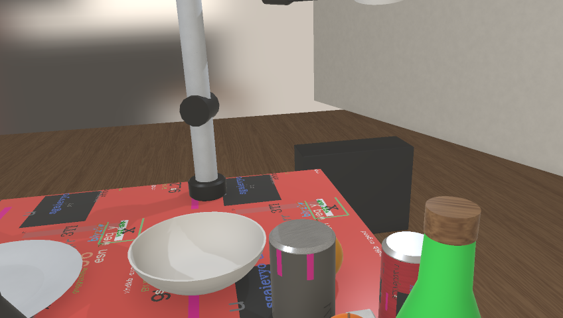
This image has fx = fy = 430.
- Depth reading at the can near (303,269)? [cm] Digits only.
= 44.5
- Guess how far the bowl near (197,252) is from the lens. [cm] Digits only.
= 63.9
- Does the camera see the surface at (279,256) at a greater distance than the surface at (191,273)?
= No
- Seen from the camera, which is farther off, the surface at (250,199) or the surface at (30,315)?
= surface at (250,199)
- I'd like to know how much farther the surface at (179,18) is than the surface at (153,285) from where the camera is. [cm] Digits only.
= 22.0
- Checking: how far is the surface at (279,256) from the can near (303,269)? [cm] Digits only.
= 2.9
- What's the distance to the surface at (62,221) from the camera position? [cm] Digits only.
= 76.6
